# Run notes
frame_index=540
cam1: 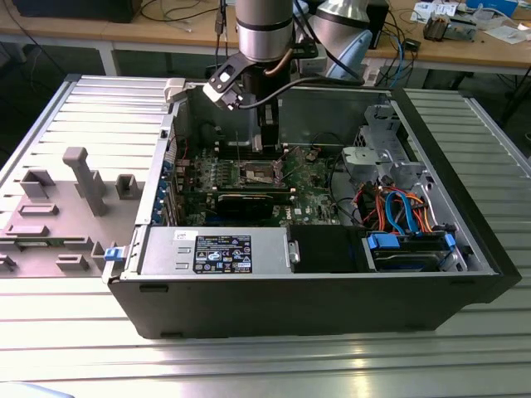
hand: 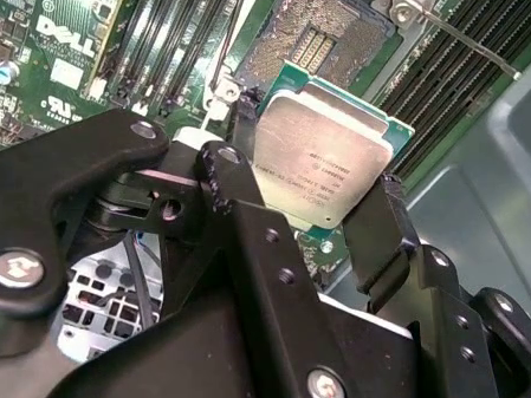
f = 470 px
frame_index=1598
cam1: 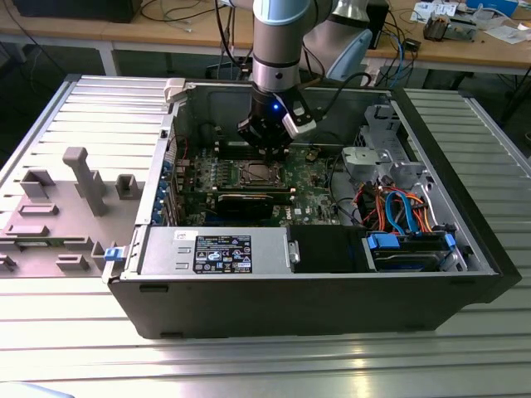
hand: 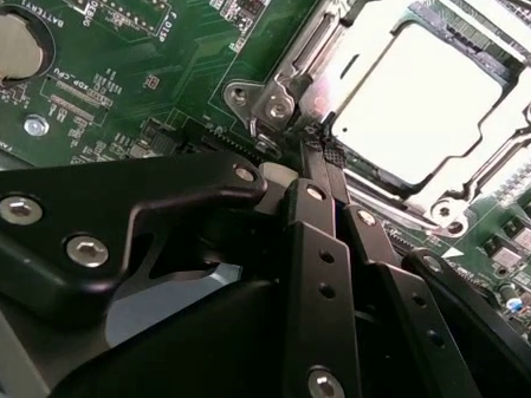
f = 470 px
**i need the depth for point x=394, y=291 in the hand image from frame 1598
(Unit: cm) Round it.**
9

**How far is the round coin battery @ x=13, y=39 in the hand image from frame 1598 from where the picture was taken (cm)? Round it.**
14

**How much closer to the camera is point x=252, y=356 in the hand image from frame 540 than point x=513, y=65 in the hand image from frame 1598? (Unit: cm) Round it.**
7

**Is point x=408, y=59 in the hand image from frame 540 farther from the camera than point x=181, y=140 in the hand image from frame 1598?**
Yes

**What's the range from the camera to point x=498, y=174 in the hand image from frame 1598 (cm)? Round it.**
16

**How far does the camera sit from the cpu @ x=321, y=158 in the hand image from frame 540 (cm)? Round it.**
14

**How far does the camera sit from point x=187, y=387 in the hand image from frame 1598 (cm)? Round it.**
6

